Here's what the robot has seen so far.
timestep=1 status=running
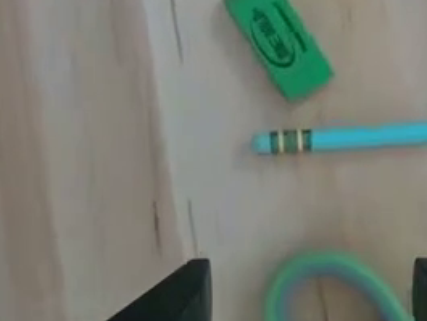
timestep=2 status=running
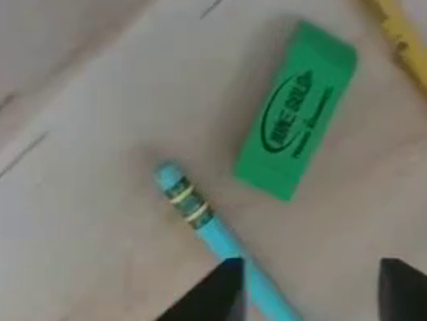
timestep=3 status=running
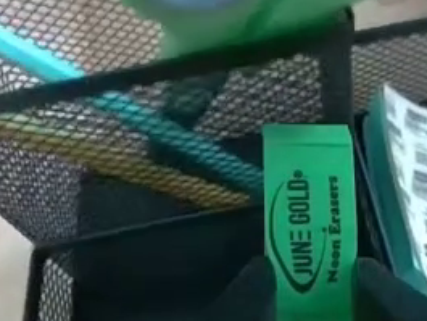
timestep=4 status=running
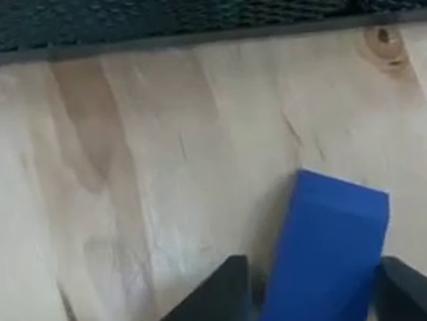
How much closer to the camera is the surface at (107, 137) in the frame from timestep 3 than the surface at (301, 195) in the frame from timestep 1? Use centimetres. 5.3 centimetres
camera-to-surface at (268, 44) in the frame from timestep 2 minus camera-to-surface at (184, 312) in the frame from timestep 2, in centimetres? approx. 7.4 centimetres
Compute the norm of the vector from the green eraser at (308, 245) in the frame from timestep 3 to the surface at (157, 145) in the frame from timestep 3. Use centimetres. approx. 5.2 centimetres
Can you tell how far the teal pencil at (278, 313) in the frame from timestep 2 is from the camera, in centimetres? approx. 16.1 centimetres
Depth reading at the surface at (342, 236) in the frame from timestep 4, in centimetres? approx. 9.8 centimetres
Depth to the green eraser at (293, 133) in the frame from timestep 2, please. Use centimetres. approx. 15.2 centimetres
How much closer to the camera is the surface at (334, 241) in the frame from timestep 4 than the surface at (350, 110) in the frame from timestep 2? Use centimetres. 5.9 centimetres
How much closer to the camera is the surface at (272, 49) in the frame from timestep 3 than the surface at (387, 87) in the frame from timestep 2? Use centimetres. 4.4 centimetres
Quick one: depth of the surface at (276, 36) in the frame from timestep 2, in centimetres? approx. 15.1 centimetres
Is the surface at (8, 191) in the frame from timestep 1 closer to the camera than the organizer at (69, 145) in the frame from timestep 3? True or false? false
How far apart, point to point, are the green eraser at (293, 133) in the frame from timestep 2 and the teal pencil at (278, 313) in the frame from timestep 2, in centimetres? approx. 5.7 centimetres
